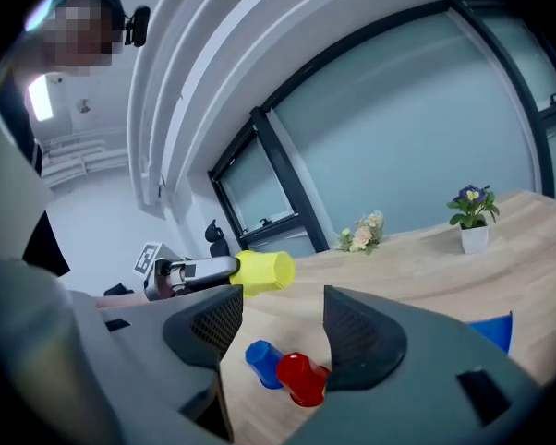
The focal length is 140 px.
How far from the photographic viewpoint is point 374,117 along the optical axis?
558 millimetres

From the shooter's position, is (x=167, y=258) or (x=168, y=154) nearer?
(x=167, y=258)

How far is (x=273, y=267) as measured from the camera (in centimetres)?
14.9

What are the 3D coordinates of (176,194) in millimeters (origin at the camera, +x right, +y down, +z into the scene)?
(-1441, -391, 1715)

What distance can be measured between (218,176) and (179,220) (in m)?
0.90

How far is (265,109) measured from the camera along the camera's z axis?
86.2 cm

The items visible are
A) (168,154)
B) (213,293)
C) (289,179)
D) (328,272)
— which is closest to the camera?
(213,293)

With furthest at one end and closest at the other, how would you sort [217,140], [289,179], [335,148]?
[217,140] → [289,179] → [335,148]

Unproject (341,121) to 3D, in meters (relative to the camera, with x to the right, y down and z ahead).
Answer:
(0.376, -0.603, 0.672)

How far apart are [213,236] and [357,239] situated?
1101 mm

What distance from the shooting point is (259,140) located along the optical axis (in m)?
1.00

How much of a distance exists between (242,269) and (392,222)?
907 millimetres

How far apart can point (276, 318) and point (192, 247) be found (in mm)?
1827

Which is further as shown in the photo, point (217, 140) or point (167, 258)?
point (217, 140)

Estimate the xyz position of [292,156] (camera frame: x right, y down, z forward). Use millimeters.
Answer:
(102, -474, 934)

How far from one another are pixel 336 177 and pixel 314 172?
0.16 m

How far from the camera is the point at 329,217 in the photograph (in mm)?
945

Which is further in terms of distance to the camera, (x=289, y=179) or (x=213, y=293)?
(x=289, y=179)

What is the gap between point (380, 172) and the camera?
65.4cm

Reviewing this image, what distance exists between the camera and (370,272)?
1.104 ft

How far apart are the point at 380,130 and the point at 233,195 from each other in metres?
1.41

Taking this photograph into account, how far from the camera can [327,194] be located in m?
0.90

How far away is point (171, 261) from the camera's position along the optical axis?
6.97 inches
